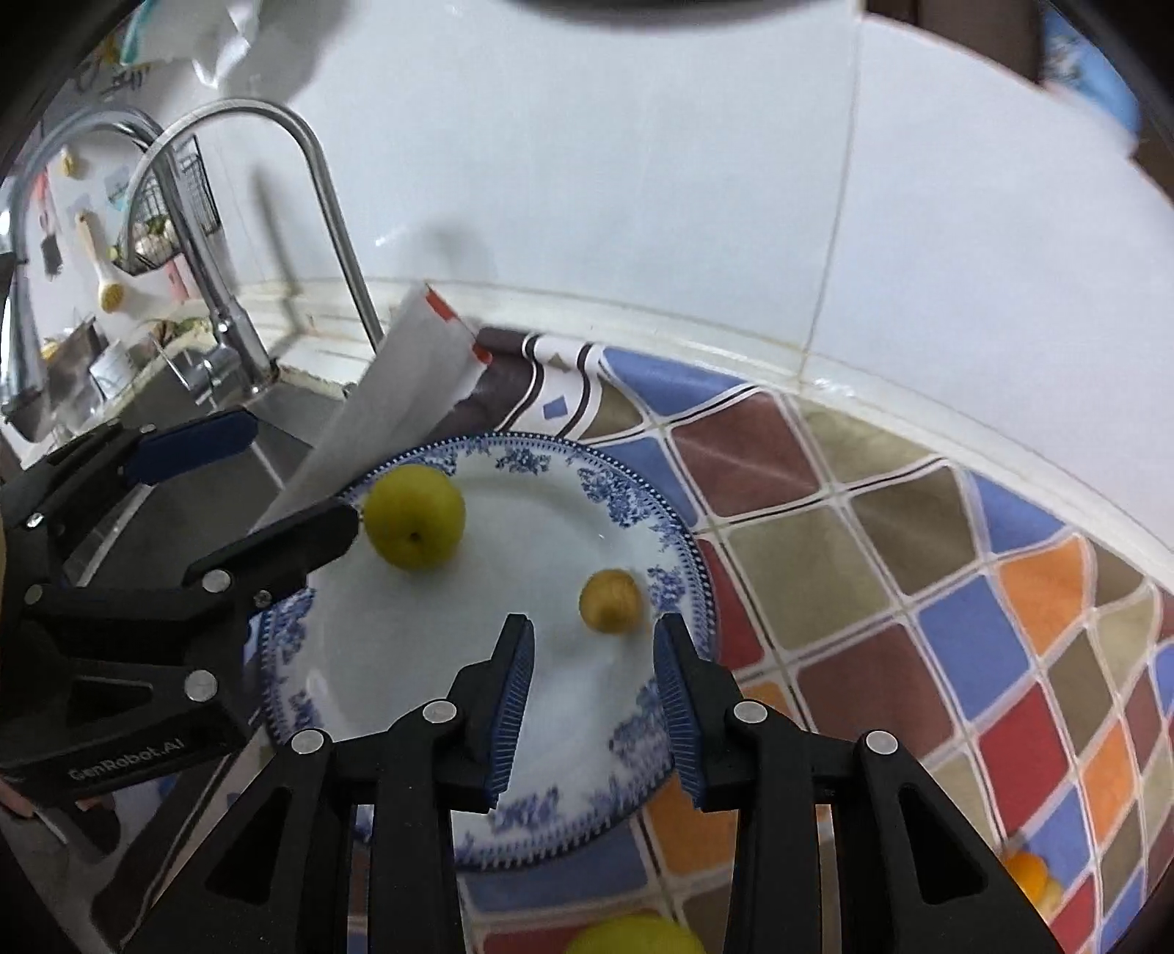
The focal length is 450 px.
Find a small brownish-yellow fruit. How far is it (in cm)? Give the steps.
Pixel: (609, 601)
Edge pixels: (579, 602), (643, 602)
Size in the image = 643 − 579 = 64 px
Real size ≈ 2.5 cm
Depth = focal length × real size / size in the image = 450 × 2.5 / 64 = 17.6 cm
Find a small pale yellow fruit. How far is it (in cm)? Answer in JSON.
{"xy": [413, 511], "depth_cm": 18.3}
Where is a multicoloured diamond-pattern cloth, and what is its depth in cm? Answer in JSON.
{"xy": [886, 588], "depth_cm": 18.9}
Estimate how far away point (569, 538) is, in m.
0.214
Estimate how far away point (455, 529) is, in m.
0.194
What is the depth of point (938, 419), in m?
0.189
